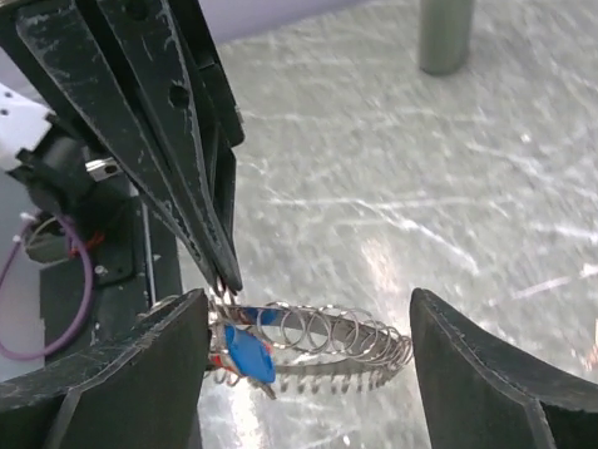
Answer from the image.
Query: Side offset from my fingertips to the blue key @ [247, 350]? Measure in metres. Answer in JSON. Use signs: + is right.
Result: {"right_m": -0.028}
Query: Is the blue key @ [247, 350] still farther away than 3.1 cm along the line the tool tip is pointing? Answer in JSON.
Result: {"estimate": false}
